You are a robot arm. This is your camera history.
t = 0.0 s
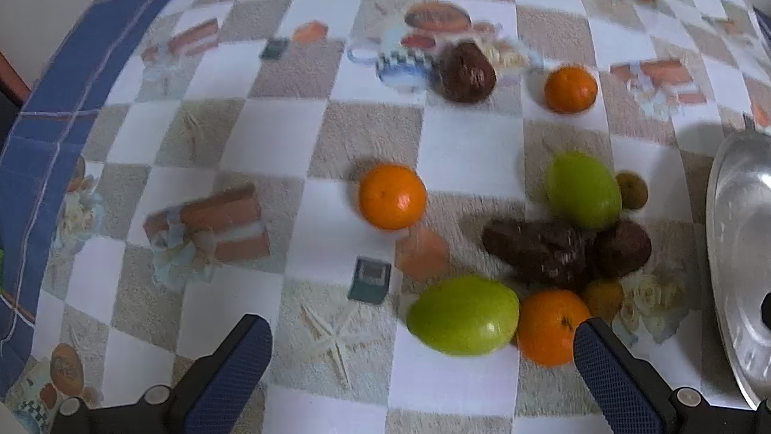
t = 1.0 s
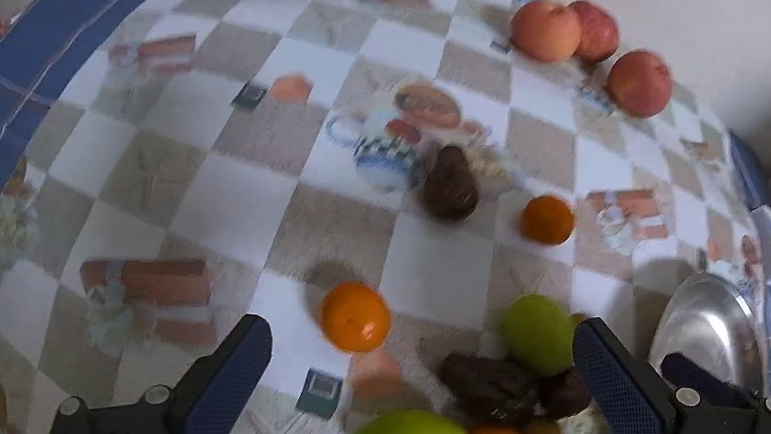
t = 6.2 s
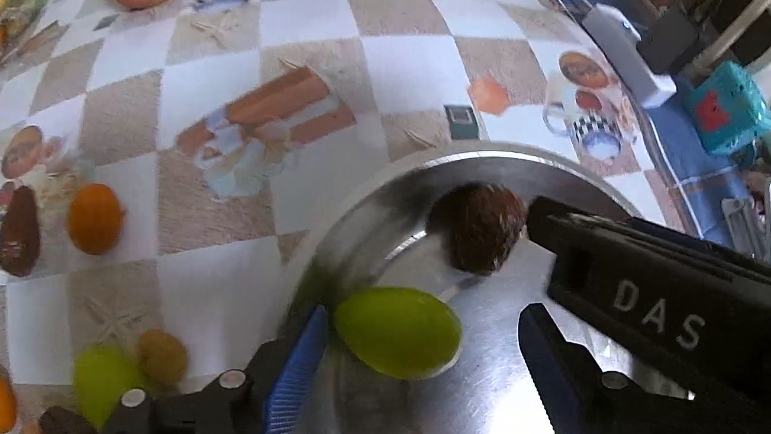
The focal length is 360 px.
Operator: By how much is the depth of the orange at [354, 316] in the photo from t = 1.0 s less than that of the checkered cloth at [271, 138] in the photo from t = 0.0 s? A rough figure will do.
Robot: 62 mm
